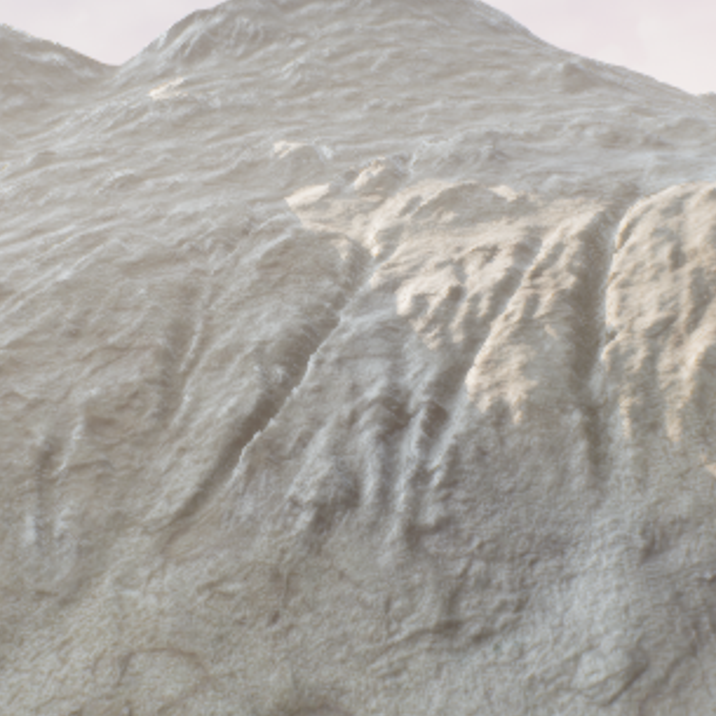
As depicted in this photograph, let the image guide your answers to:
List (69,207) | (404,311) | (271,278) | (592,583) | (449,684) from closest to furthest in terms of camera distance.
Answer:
(449,684) → (592,583) → (404,311) → (271,278) → (69,207)

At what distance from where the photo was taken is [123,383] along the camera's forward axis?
3014cm

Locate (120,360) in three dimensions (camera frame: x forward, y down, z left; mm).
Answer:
(31707, 61, 10378)

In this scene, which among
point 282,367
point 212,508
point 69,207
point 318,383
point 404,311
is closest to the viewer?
point 212,508

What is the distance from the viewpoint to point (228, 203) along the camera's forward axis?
4901 cm

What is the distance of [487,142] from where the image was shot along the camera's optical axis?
53.9 m

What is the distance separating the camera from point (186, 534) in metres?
23.5

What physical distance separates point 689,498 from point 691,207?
1778 cm

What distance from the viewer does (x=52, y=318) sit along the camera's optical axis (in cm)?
3449

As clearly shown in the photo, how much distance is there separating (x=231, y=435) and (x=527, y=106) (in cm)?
5430

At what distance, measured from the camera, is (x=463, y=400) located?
89.5 feet

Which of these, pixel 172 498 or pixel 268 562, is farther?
pixel 172 498

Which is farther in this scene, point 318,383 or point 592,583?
point 318,383

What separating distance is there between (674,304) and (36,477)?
78.5ft

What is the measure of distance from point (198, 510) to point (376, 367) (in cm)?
898

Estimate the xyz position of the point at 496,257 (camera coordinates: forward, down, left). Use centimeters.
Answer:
(3687, -498, -637)

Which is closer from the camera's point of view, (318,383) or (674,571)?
(674,571)

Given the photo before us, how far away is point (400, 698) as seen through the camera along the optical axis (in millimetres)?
18822

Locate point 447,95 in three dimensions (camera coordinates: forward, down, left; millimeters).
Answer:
(76281, -27048, -8820)

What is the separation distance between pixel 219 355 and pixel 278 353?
2491 mm

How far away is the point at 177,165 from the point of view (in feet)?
198

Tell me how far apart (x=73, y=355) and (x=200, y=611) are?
1560 cm

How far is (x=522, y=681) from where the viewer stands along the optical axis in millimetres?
19000
